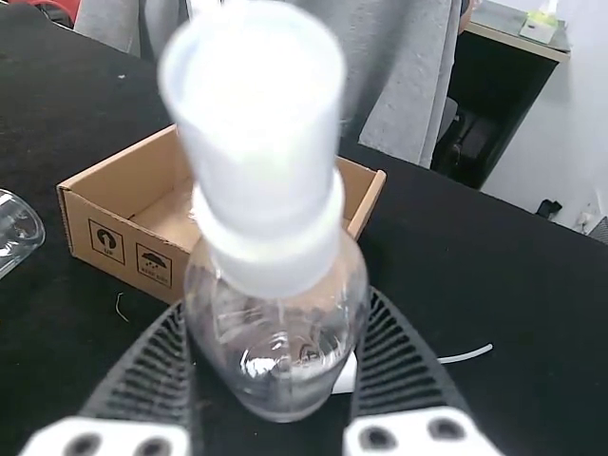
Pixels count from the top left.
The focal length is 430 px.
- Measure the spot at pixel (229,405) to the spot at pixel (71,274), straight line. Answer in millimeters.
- 123mm.
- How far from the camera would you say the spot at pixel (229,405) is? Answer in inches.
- 8.5in.
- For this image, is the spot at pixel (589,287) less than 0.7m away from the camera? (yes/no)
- Yes.
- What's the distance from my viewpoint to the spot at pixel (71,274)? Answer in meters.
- 0.255m.
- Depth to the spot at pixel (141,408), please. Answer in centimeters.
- 8.6cm.
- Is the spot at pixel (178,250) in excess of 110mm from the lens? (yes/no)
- Yes.
